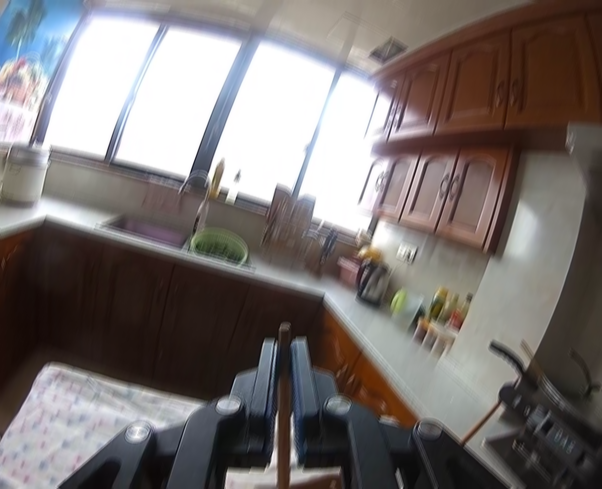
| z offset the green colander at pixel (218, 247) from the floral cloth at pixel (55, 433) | 1.3 meters |
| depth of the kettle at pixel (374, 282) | 1.6 meters |
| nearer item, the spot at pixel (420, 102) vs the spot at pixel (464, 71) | The spot at pixel (464, 71) |
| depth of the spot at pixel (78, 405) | 0.3 meters |
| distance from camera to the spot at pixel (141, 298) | 1.2 meters |
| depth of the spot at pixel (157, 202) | 1.7 meters |
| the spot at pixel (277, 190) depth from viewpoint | 1.8 meters |
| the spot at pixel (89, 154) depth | 1.6 meters |
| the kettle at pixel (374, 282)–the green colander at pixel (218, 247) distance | 0.9 meters |
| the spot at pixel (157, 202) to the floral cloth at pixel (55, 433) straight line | 1.6 meters |
